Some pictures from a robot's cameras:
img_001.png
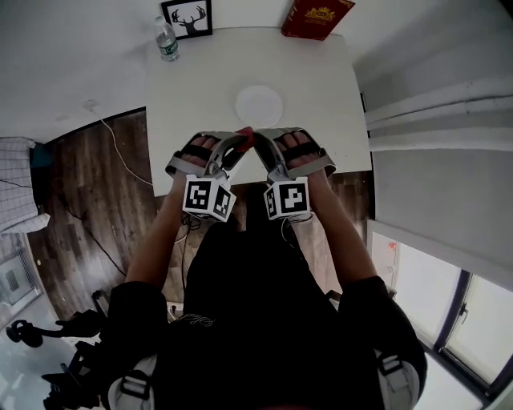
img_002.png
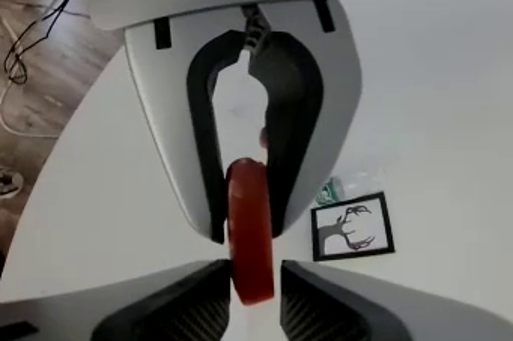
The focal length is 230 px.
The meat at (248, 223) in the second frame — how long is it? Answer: ~58 millimeters
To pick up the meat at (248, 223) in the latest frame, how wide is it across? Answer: ~17 millimeters
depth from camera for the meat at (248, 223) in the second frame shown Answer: ~84 millimeters
